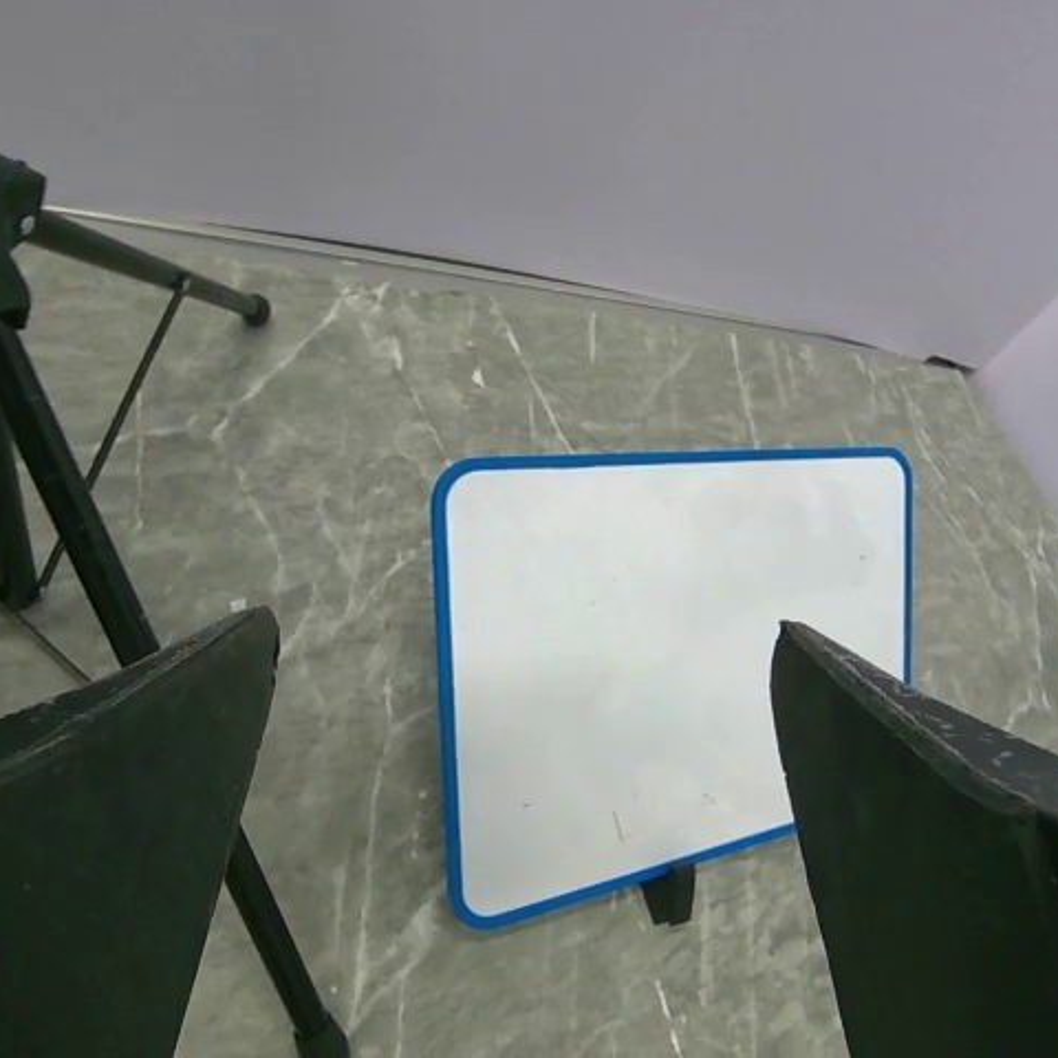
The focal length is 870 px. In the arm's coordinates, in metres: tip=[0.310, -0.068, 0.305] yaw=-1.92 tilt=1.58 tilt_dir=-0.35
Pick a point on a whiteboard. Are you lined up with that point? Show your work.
Whiteboard: at (616, 589)
Spot straight below the gripper: (285, 966)
Offset right in the picture ~ 0.110 m
Offset up in the picture ~ 0.162 m
Picture right, in the arm's axes = (cos(yaw), sin(yaw)) = (cos(-1.92), sin(-1.92)) = (-0.342, -0.940)
Picture up, in the arm's axes = (-sin(yaw), cos(yaw)) = (0.940, -0.342)
Move = offset right * picture right + offset up * picture up = 0.110 * (-0.342, -0.940) + 0.162 * (0.940, -0.342) = (0.115, -0.159) m
Goal = tip + move = (0.310, -0.068) + (0.115, -0.159) = (0.425, -0.227) m
Length of the move = sqrt(0.115**2 + (-0.159)**2) = 0.196 m
Lined up (within 0.02 m)? 0.196 >= 0.02, so no
